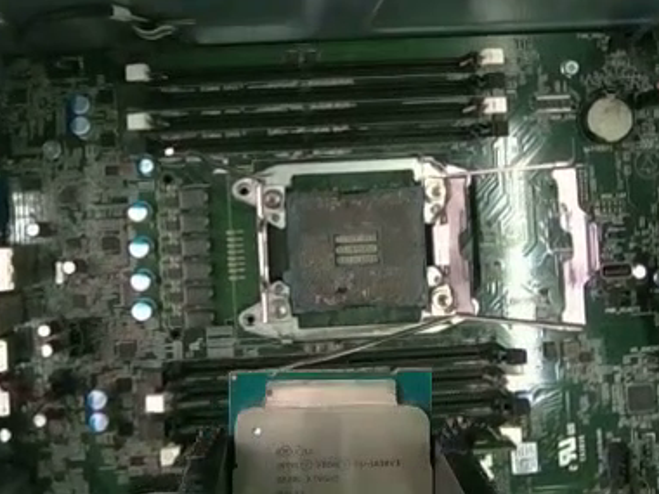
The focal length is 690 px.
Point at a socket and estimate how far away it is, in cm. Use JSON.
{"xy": [347, 252], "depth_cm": 29.6}
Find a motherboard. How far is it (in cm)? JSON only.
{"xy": [84, 162], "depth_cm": 29.7}
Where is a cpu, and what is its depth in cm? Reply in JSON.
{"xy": [332, 493], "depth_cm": 14.9}
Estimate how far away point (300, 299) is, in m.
0.294
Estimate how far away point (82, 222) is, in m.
0.296
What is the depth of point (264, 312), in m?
0.293
